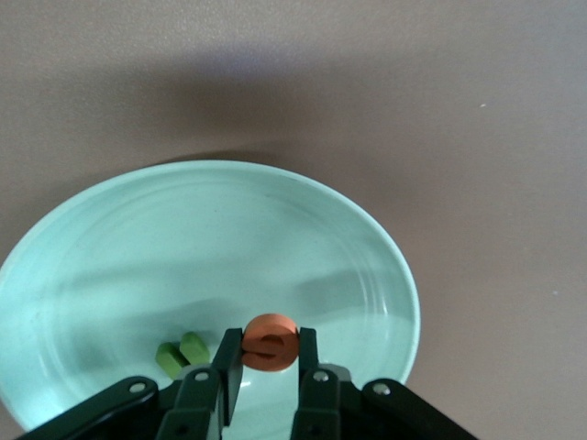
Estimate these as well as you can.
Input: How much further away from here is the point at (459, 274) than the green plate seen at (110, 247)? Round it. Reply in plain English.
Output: The extra depth of the point at (459, 274) over the green plate seen at (110, 247) is 4 centimetres.
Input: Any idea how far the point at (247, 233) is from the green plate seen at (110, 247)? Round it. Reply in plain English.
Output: The distance separating the point at (247, 233) and the green plate seen at (110, 247) is roughly 6 centimetres.
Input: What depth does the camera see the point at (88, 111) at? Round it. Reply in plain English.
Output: The depth of the point at (88, 111) is 14 centimetres.
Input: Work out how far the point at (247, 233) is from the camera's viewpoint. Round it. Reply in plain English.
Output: The point at (247, 233) sits 17 centimetres from the camera.
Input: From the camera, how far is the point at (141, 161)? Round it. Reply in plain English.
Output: Measured from the camera, the point at (141, 161) is 15 centimetres away.
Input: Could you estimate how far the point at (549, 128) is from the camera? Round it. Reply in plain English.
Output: The depth at the point at (549, 128) is 18 centimetres.
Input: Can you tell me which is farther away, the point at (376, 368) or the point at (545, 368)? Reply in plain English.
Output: From the camera's viewpoint, the farther of the point at (376, 368) and the point at (545, 368) is the point at (545, 368).
